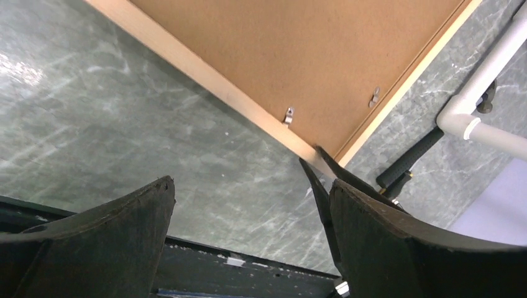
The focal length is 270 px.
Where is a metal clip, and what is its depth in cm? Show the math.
Location: (288, 119)
Edges: (286, 126), (292, 107)
Apparent span = √((292 - 286)² + (126 - 107)²) = 20 px
Physical span ≈ 1.8 cm
Depth = focal length · physical span / apparent span = 270 · 1.8 / 20 = 24.3 cm
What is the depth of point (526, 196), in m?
0.69
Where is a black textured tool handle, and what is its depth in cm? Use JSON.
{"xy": [386, 178], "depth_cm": 39.3}
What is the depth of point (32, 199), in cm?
18.9
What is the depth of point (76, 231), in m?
0.07
